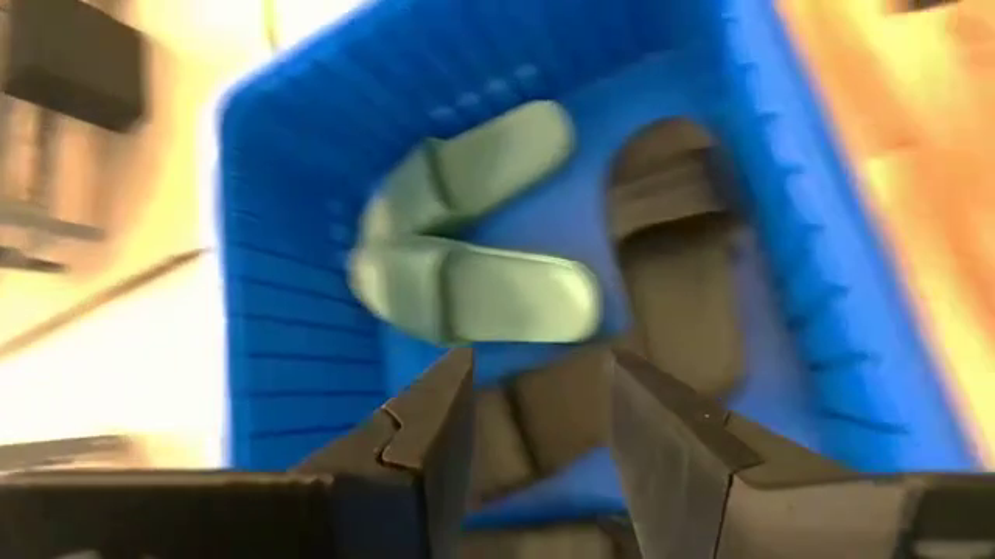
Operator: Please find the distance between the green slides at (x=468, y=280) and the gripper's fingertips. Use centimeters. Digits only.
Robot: 37.5
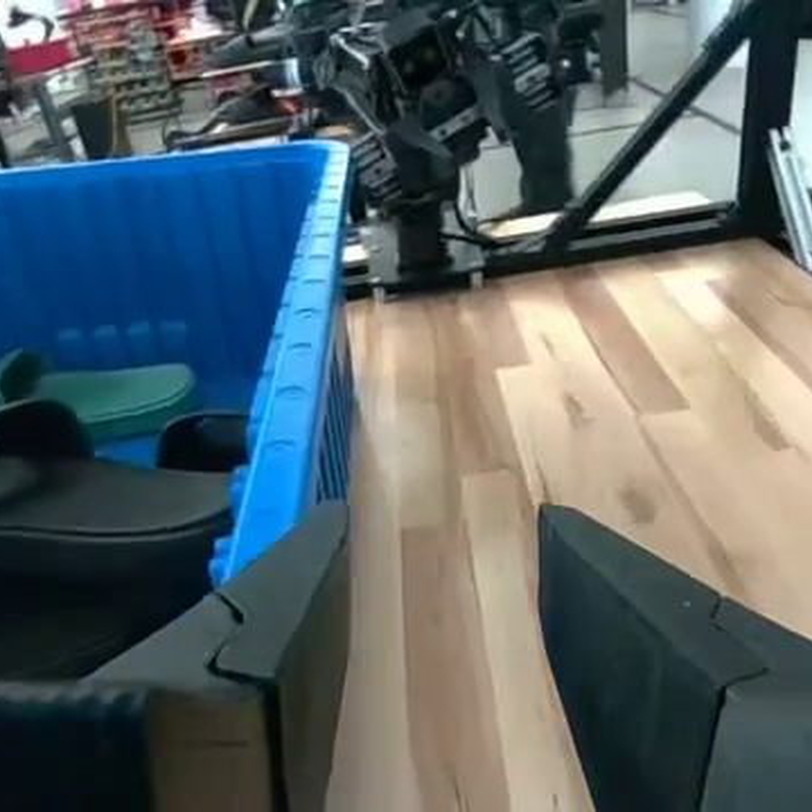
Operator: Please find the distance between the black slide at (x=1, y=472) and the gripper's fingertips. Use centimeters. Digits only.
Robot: 35.8
